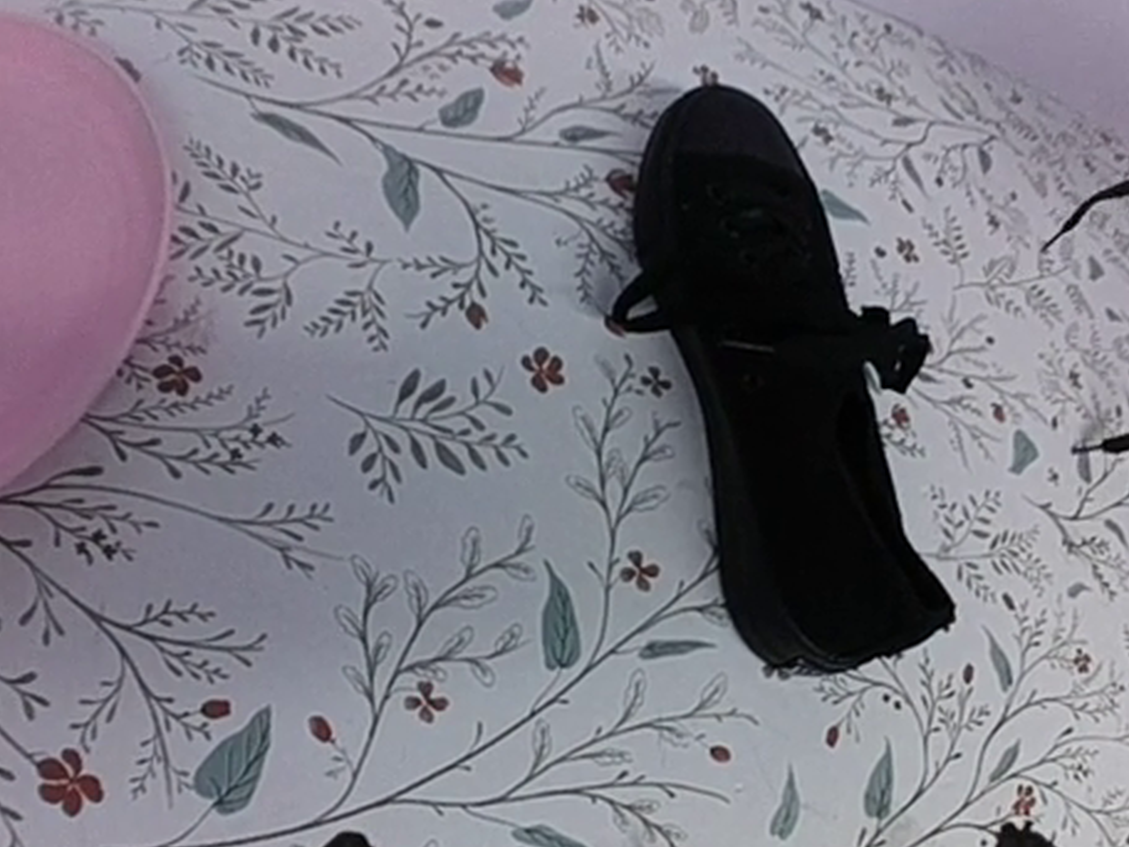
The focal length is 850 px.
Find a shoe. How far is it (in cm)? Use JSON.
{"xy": [828, 585], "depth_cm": 26.6}
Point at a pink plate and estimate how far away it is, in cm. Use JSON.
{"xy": [35, 177], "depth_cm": 21.5}
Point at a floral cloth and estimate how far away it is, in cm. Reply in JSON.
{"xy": [365, 560], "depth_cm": 24.2}
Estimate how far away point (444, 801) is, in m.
0.23
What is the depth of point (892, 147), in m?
0.47
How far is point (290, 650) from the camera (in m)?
0.22
